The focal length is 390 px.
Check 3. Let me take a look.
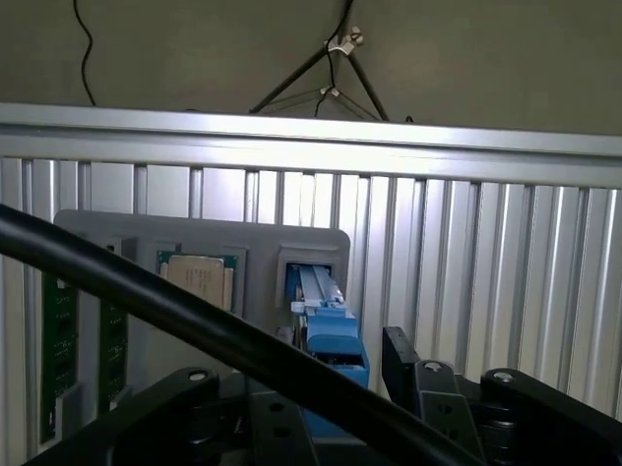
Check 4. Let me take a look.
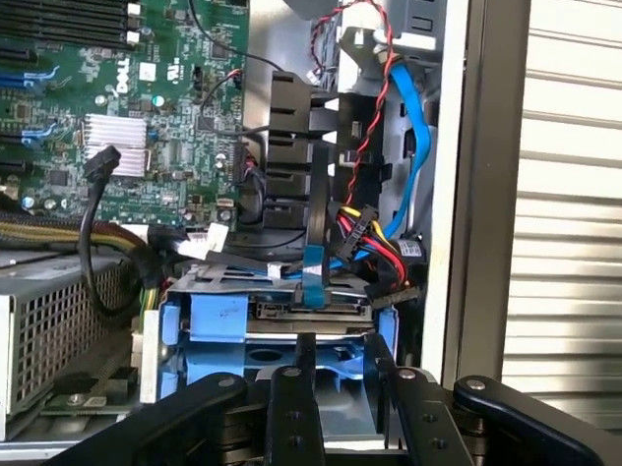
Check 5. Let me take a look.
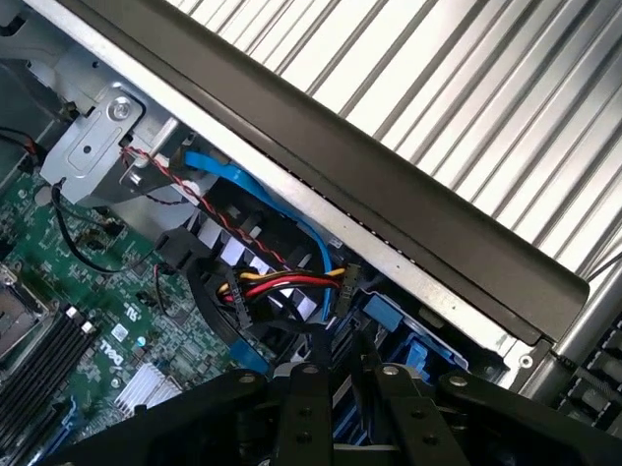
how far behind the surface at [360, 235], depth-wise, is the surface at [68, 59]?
~12.4 cm
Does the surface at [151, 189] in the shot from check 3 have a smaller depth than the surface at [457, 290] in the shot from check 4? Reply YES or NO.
NO
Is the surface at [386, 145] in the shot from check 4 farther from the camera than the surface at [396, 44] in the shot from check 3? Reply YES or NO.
NO
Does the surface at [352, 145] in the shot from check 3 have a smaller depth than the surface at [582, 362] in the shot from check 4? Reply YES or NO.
YES
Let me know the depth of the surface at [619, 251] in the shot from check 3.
~28.5 cm
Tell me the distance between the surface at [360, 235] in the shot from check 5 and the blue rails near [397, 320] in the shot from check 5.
~4.3 cm
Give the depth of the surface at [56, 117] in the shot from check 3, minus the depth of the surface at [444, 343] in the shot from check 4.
7.9 cm
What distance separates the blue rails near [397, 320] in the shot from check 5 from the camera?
~17.5 cm
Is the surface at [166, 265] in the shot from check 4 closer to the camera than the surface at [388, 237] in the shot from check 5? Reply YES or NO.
NO
